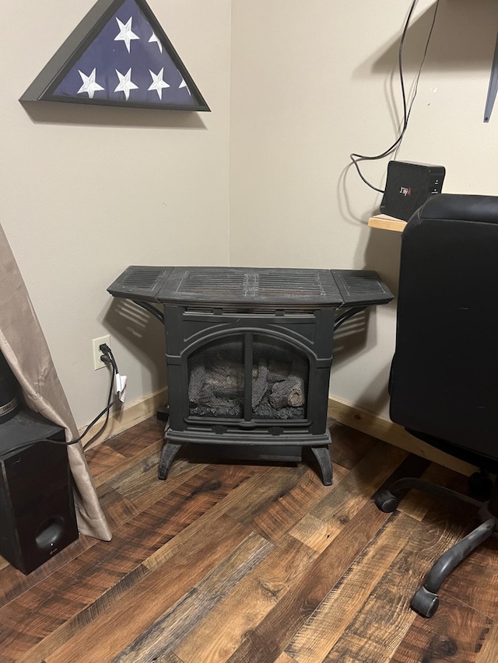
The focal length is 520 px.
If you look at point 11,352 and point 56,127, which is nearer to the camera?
point 11,352

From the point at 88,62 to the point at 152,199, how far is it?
478mm

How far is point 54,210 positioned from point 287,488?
111cm

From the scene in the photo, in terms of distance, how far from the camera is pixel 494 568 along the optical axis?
138cm

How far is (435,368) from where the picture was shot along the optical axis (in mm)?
1191

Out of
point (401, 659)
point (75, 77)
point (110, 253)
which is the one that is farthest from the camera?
point (110, 253)

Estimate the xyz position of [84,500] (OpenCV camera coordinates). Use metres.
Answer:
(-0.45, 0.46, 1.41)

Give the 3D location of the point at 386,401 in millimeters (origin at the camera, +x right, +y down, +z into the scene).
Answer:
(497, 254, 1867)

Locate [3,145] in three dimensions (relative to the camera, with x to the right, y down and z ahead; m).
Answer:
(-0.65, -0.49, 1.36)

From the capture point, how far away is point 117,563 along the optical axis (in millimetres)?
1366

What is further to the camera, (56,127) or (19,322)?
(56,127)

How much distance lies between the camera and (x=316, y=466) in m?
1.75

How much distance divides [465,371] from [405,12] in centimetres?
105

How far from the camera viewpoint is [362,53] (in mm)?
1591

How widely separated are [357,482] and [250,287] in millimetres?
729

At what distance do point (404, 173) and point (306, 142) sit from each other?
45cm

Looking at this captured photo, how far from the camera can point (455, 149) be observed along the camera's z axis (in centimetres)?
149

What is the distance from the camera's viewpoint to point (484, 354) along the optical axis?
43.2 inches

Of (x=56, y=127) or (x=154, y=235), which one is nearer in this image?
(x=56, y=127)

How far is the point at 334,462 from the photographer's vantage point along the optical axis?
70.5 inches

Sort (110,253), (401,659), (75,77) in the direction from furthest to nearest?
(110,253) > (75,77) > (401,659)

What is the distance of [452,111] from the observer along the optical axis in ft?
4.80

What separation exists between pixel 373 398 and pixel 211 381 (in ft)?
2.10
